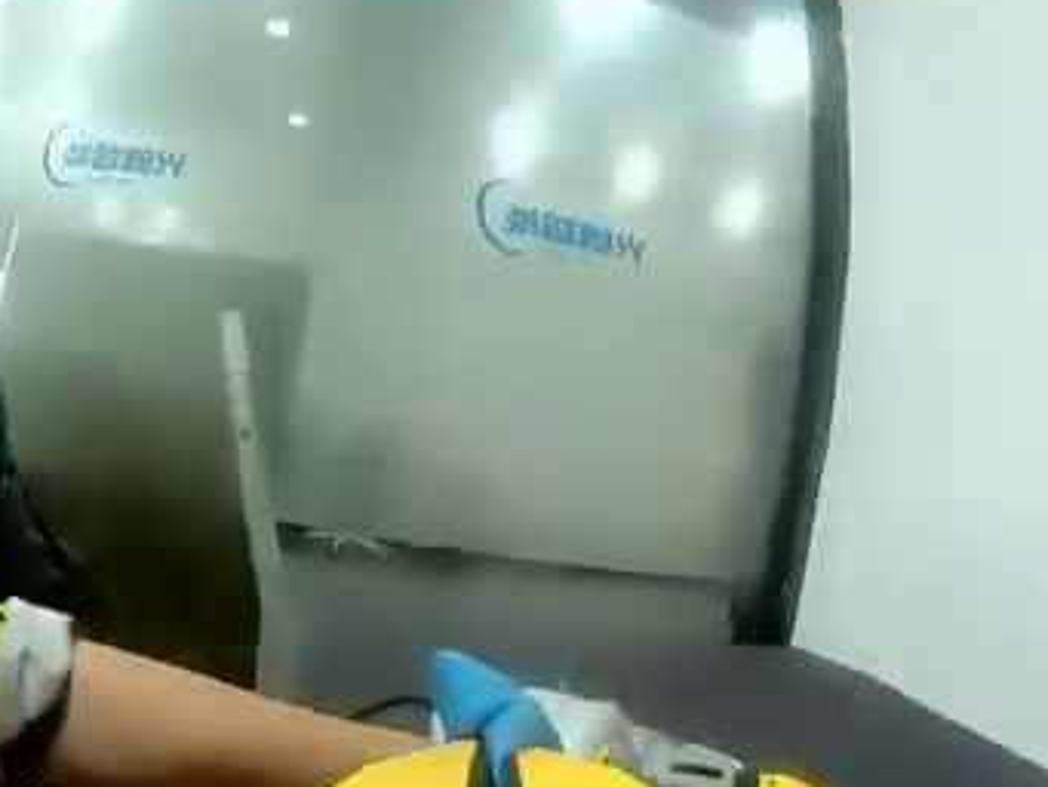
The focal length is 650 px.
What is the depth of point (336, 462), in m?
0.840
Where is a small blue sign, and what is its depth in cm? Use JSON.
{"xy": [514, 219], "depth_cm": 85.3}
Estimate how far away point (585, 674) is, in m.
0.659
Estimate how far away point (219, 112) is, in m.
0.758
